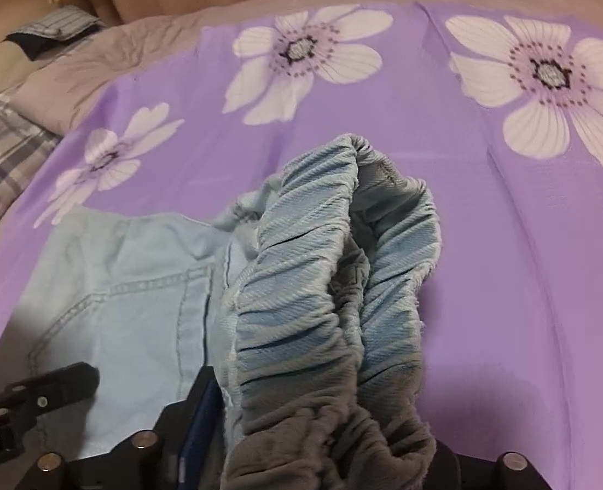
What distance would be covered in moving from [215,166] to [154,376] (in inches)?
8.39

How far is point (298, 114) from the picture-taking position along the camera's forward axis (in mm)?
315

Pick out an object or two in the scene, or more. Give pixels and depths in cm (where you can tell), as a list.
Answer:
- bunched elastic waistband [331, 298]
- pants [134, 310]: 14.9 cm

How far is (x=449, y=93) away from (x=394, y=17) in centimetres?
16.6

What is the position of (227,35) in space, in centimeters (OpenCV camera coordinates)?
(-10.4, -31.8, 42.9)

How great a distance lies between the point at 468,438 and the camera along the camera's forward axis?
98 millimetres

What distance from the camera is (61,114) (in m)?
0.582

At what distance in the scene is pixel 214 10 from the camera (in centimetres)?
95.8

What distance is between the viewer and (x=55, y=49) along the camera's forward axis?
789mm

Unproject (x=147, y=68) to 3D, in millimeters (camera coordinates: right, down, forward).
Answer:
(-268, -330, 507)

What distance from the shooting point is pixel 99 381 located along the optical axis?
135 millimetres

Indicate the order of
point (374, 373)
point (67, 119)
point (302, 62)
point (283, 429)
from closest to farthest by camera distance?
point (283, 429) < point (374, 373) < point (302, 62) < point (67, 119)

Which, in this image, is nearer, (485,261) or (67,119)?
(485,261)

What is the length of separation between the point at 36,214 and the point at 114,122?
0.206 metres

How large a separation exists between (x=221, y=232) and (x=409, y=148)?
6.07 inches

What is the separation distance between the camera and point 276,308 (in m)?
0.080

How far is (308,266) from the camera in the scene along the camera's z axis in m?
0.082

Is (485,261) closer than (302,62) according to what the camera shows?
Yes
